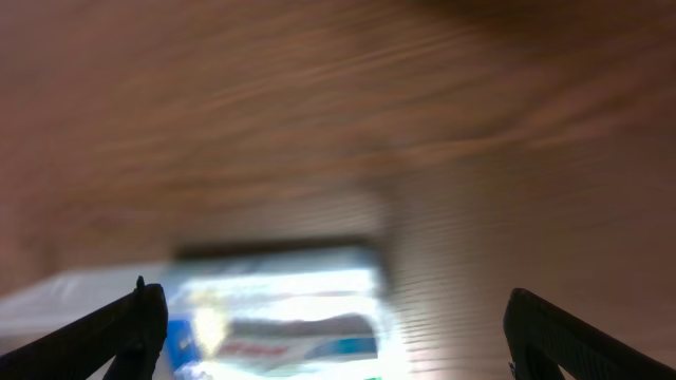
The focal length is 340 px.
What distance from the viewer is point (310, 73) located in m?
0.248

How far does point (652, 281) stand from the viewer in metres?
0.244

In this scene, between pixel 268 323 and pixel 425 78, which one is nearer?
pixel 425 78

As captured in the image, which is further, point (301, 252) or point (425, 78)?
point (301, 252)

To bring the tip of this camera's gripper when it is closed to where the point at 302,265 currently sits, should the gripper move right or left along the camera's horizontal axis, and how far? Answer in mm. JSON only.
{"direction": "left", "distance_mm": 24}

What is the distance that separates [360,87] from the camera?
245 mm

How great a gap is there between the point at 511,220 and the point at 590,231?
55 millimetres

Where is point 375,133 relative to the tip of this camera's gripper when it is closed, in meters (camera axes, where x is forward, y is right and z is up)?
(0.156, 0.030, 0.075)

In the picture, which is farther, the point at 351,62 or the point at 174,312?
the point at 174,312

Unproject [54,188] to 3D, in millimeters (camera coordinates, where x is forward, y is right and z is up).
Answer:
(296, -245, 0)

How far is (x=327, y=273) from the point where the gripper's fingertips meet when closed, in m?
0.152

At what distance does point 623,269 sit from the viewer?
0.804ft

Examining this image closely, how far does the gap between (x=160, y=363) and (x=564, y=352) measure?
12.09 inches

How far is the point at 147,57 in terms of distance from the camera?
0.262 meters

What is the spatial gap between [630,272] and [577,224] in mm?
53

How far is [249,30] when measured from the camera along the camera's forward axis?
24.8 cm

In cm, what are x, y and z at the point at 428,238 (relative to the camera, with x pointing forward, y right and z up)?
(26.0, 7.1, -3.8)

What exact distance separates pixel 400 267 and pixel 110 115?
263 millimetres

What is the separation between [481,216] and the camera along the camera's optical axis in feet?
0.827

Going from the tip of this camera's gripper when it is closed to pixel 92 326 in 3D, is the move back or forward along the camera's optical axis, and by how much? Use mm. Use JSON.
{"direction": "back", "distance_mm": 26}

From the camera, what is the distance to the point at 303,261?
0.861 feet

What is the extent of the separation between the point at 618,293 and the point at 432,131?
18.2 cm

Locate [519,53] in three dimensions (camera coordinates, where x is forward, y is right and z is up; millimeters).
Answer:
(227, 123, 91)

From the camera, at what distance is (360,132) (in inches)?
9.92

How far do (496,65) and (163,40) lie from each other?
243 millimetres
